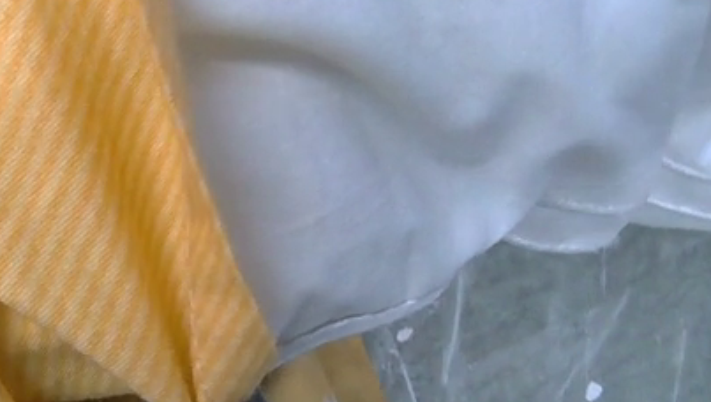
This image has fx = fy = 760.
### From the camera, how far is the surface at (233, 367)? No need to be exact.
~4 inches.

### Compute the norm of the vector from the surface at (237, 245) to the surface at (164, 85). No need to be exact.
~1 inch.

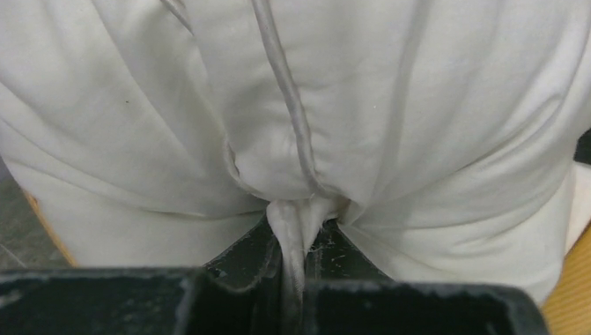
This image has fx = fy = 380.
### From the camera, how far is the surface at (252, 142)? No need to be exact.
~4 inches.

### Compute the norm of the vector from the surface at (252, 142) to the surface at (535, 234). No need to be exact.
~4 inches.

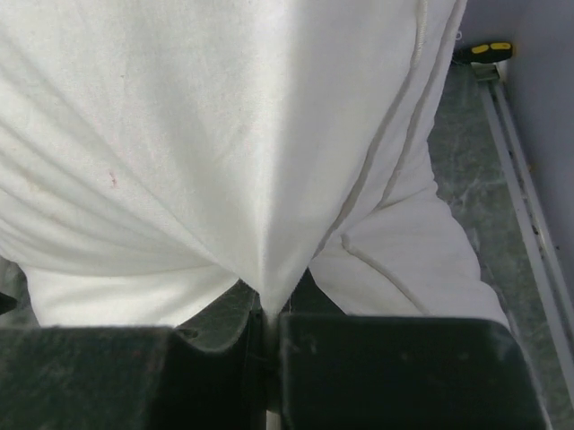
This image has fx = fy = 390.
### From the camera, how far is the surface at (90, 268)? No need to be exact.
~7 inches.

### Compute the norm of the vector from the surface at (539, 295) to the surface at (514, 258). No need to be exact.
~2 inches.

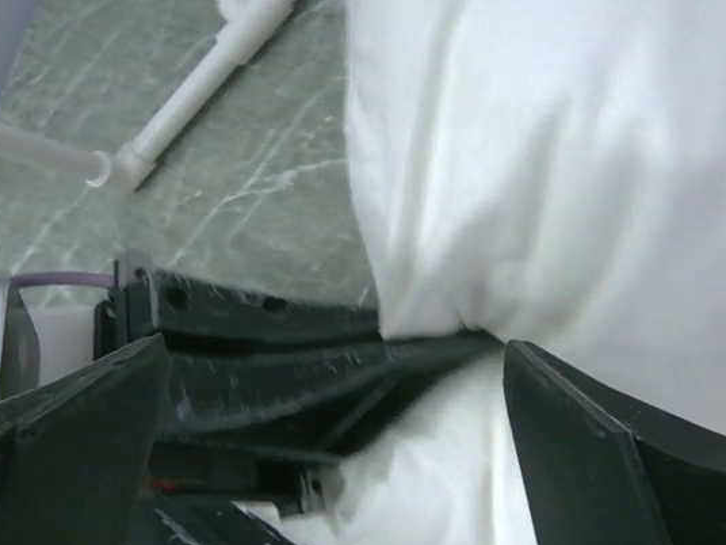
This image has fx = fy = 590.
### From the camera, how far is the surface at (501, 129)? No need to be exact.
~6 inches.

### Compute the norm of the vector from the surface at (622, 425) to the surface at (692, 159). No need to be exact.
~3 inches.

